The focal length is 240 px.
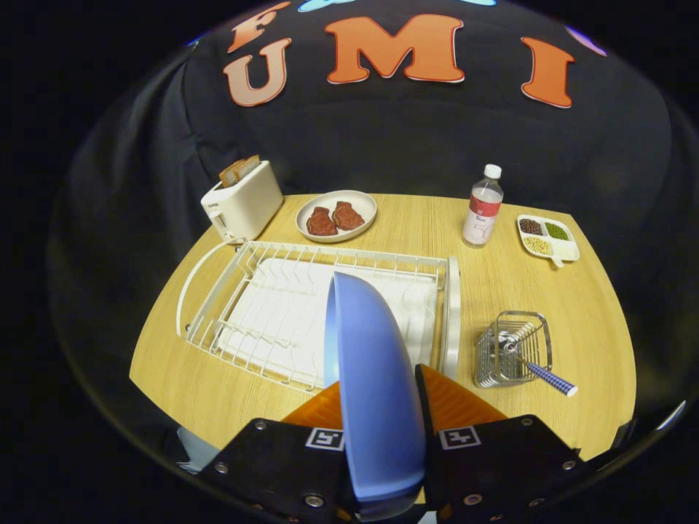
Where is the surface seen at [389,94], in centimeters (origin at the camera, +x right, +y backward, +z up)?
(7.3, -44.7, 48.3)

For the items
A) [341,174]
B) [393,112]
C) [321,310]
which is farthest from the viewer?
[341,174]

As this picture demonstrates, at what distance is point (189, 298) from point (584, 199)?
1.14 metres

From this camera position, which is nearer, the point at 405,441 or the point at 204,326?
the point at 405,441

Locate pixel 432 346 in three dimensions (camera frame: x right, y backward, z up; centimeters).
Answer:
(11.5, -30.4, -13.8)

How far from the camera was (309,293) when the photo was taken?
0.41 metres

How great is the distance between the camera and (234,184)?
0.49 metres

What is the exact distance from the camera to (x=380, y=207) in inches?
22.90

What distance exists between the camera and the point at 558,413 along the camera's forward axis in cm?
16.9

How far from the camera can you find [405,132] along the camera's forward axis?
52.5cm

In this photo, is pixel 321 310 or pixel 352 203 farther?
pixel 352 203

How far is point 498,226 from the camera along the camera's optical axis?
1.535 ft

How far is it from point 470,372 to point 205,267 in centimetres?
61.2

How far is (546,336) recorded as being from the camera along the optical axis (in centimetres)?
19.2

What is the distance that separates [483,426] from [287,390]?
0.31 meters

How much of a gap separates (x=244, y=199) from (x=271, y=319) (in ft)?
0.99

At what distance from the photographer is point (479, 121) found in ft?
1.40

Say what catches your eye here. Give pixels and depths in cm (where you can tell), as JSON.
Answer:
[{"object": "white wire dish rack", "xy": [282, 306]}, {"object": "spoon", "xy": [536, 369], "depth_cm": 17.2}, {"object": "blue plate", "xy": [373, 385]}, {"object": "wooden desk", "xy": [523, 284], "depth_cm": 35.0}, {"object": "small wire basket", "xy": [513, 348]}, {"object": "bottle", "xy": [483, 207], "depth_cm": 35.5}]
